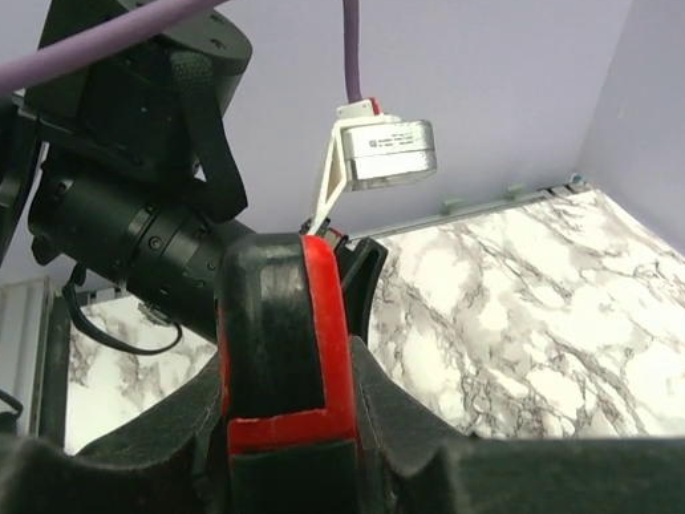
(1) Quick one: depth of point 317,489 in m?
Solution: Roughly 0.078 m.
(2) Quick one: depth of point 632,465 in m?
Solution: Roughly 0.033 m.
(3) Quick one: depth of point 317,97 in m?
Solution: Roughly 0.584 m.
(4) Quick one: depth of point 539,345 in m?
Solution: Roughly 0.536 m.
